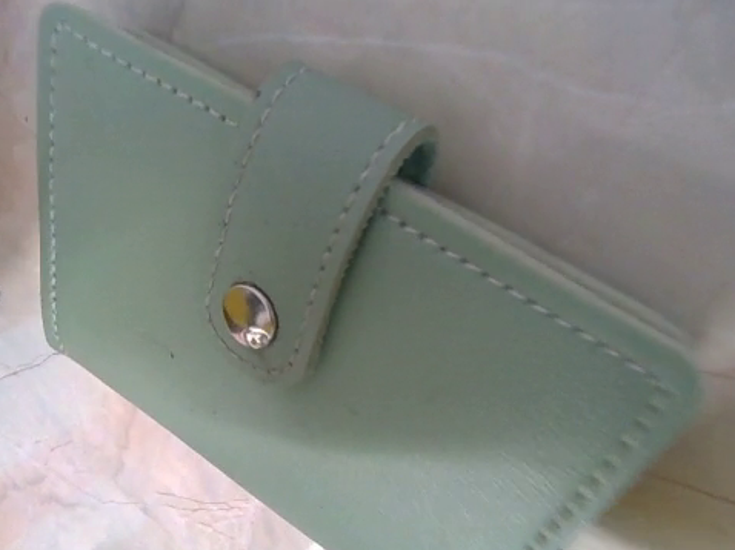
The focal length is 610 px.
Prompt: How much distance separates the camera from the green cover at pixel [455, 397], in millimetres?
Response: approx. 77 mm

